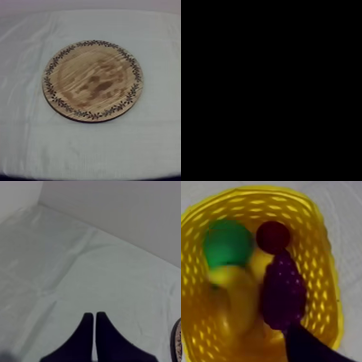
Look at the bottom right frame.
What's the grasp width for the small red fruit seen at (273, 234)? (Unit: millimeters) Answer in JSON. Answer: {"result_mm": 47}
